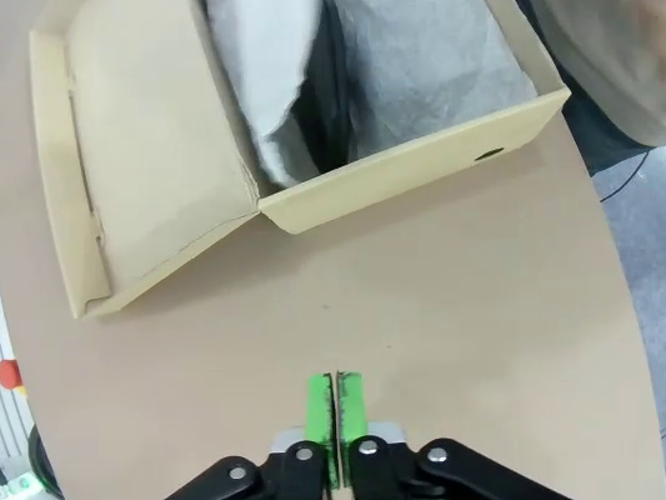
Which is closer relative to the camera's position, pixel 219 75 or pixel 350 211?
pixel 219 75

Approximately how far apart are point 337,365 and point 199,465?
159mm

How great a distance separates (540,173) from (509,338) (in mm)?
144

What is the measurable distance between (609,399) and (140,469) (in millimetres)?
436

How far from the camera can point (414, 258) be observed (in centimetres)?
36.9

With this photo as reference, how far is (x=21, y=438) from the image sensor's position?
0.53 meters

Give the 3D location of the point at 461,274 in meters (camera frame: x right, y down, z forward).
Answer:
(0.105, 0.020, 0.364)

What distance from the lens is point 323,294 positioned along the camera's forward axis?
373mm

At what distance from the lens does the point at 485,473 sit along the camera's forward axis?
0.289 feet

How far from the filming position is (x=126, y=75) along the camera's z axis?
0.34 meters

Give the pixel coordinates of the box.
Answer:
(414, 164)

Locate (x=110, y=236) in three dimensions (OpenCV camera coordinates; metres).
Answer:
(-0.203, -0.012, 0.384)

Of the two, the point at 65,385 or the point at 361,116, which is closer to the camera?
the point at 361,116

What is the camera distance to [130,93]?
33.2 centimetres

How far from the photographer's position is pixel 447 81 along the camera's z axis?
305mm

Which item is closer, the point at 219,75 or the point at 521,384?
the point at 219,75

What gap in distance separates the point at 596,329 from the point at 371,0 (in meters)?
0.33

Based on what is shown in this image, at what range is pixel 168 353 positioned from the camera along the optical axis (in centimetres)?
38.1
